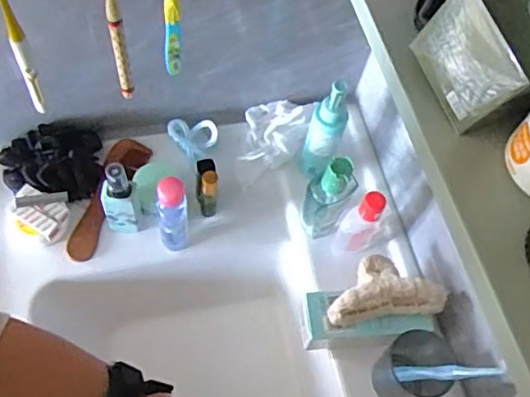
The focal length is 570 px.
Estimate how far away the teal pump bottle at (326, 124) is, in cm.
64.8
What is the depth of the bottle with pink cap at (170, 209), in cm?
62.7
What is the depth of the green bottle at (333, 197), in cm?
62.1
